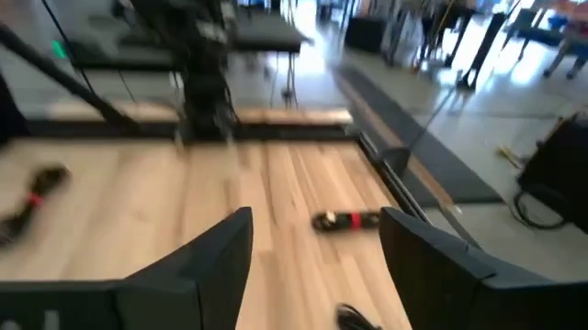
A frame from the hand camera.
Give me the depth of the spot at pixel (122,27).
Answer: Maybe 103.3 cm.
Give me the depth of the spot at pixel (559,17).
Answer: Maybe 394.8 cm.
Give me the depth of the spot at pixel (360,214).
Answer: Maybe 49.8 cm.
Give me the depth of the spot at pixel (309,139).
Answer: Maybe 72.3 cm.
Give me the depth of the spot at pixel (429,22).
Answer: Maybe 435.9 cm.
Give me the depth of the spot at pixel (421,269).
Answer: Maybe 7.9 cm.
